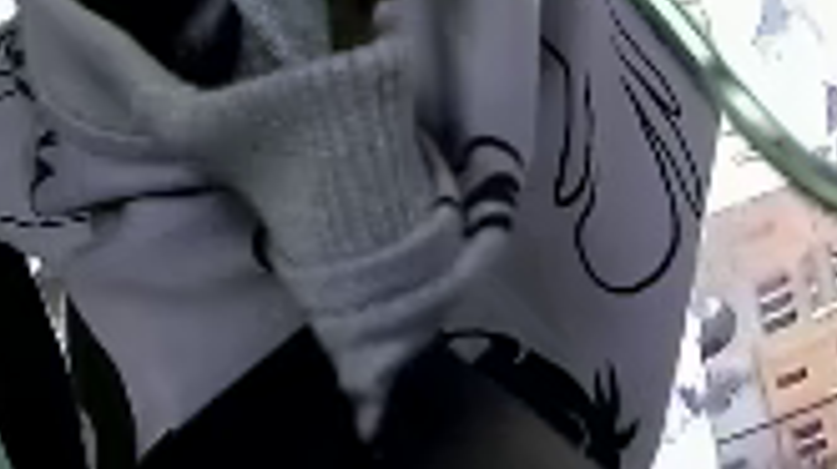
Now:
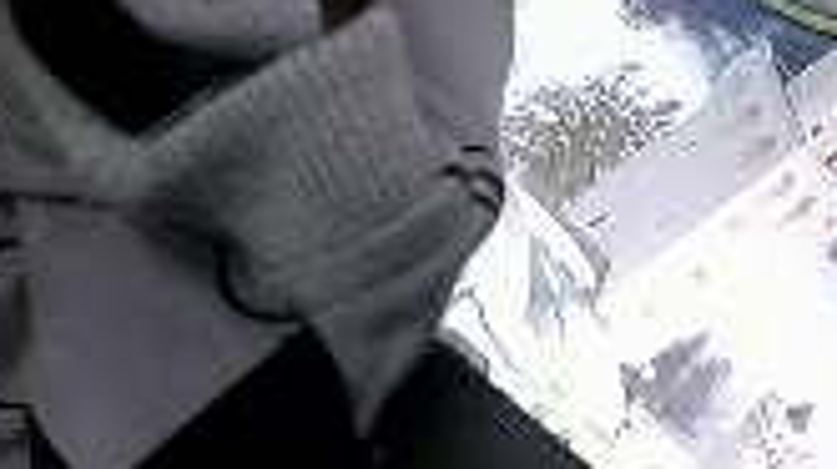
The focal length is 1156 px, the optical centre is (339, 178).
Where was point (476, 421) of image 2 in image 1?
on the gripper
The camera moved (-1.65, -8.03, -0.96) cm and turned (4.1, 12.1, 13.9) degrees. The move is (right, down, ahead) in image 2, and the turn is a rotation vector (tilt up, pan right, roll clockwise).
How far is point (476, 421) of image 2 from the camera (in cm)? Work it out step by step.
In image 1: it moves with the camera, so can't triangulate
Depth ≈ 11.9 cm
